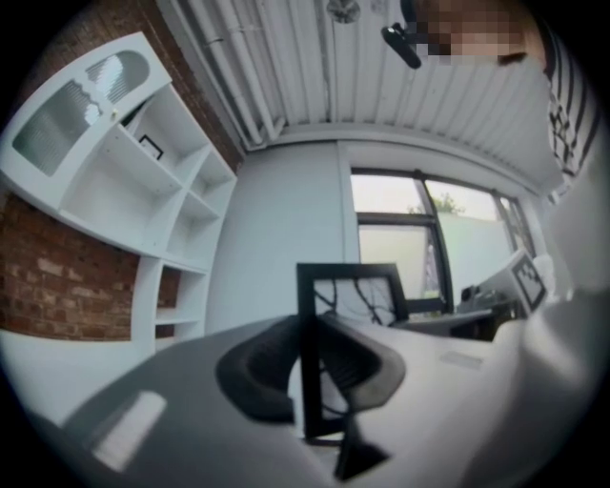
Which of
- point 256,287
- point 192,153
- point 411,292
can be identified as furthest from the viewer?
point 411,292

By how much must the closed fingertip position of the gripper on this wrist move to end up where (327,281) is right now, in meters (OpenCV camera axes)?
(0.009, -0.023, 0.005)

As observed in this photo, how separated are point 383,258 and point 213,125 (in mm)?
1874

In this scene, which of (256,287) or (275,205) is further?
(275,205)

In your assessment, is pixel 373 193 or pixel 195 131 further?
pixel 373 193

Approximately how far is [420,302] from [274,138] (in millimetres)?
2003

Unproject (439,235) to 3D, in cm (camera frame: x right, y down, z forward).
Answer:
(124.4, -7.9, 106.0)

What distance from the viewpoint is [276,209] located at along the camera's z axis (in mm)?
1122

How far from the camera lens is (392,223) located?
1.214m

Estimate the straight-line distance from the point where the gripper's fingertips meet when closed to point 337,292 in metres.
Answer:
0.023

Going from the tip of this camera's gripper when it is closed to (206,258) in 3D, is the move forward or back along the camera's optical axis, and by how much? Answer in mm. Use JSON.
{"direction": "forward", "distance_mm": 576}

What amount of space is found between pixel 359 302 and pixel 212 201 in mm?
1017

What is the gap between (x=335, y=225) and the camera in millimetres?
1014

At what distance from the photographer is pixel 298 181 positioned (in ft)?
3.919

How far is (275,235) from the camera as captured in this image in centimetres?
104.3

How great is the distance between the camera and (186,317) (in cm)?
59.0

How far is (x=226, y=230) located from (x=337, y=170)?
111.1 cm

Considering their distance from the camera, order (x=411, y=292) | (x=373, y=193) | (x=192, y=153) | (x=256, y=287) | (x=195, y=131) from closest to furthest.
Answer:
(x=195, y=131) → (x=192, y=153) → (x=256, y=287) → (x=411, y=292) → (x=373, y=193)

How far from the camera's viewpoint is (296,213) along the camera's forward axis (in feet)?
3.549

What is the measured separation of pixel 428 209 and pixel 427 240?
1.073ft

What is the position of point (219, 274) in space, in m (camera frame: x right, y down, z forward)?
(-0.674, 0.231, 1.001)

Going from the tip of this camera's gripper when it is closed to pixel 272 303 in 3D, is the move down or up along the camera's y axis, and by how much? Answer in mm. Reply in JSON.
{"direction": "down", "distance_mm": 336}

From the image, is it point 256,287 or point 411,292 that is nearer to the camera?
point 256,287

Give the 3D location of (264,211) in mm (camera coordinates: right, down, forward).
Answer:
(-346, -272, 1131)

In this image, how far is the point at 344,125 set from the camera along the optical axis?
1.238 metres

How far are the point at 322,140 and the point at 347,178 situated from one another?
66.6cm

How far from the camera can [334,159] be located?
1249mm
